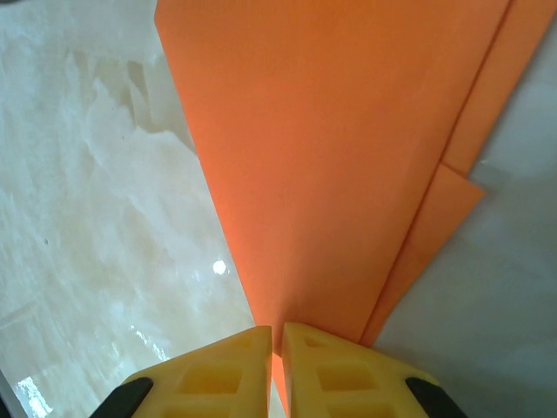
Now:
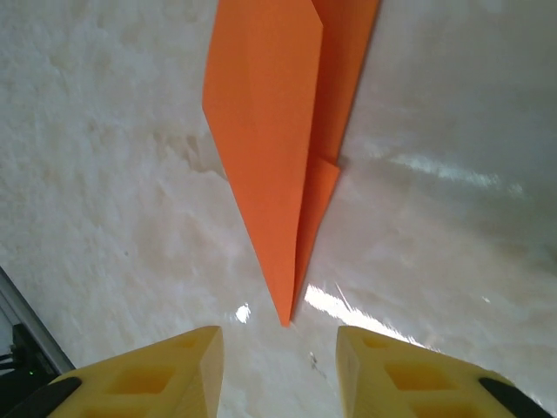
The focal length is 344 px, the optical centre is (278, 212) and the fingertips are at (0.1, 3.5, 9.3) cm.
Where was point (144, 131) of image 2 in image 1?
[62, 50]
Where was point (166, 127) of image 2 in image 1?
[95, 44]
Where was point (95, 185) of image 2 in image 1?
[1, 133]
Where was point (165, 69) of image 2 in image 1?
out of view
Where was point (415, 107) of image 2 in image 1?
out of view
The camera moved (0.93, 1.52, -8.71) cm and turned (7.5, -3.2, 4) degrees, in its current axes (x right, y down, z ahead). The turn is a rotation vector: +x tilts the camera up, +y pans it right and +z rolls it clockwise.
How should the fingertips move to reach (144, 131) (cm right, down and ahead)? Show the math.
Match in image 1: (62, 50)
Lens distortion: small
With the camera's turn undone = (62, 50) rotated by (-7.5, 3.2, -4) degrees = (89, 120)
Parallax in x = 89 - 144 = -55 px
Pixels from centre = 89 - 278 = -189 px
Depth = (focal length * move right - pixels from centre * move ahead) / parallax = (344 * 0.93 - (-189) * (-8.71)) / (-55) = (319.92 - 1646.19) / (-55) = -1326.27 / (-55) = 24.1 cm
Right of the camera = (x - centre x) * depth / focal length = (144 - 278) * 24.1 / 344 = -9.4 cm
Down from the camera = (y - centre y) * depth / focal length = (131 - 212) * 24.1 / 344 = -5.7 cm
Offset = (right, down, depth) - fingertips = (-9.4, -5.7, 24.1) - (0.1, 3.5, 9.3) = (-9.5, -9.2, 14.8) cm
If I closed now, would that point be between the fingertips? no
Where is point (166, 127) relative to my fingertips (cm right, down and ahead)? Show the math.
Match in image 1: (95, 44)
Lens distortion: small
With the camera's turn undone = (95, 44) rotated by (-7.5, 3.2, -4) degrees = (118, 112)
Parallax in x = 118 - 166 = -48 px
Pixels from centre = 118 - 278 = -160 px
Depth = (focal length * move right - pixels from centre * move ahead) / parallax = (344 * 0.93 - (-160) * (-8.71)) / (-48) = (319.92 - 1393.6) / (-48) = -1073.68 / (-48) = 22.4 cm
Right of the camera = (x - centre x) * depth / focal length = (166 - 278) * 22.4 / 344 = -7.3 cm
Down from the camera = (y - centre y) * depth / focal length = (127 - 212) * 22.4 / 344 = -5.5 cm
Offset = (right, down, depth) - fingertips = (-7.3, -5.5, 22.4) - (0.1, 3.5, 9.3) = (-7.4, -9.0, 13.1) cm
If I closed now, would that point be between the fingertips? no
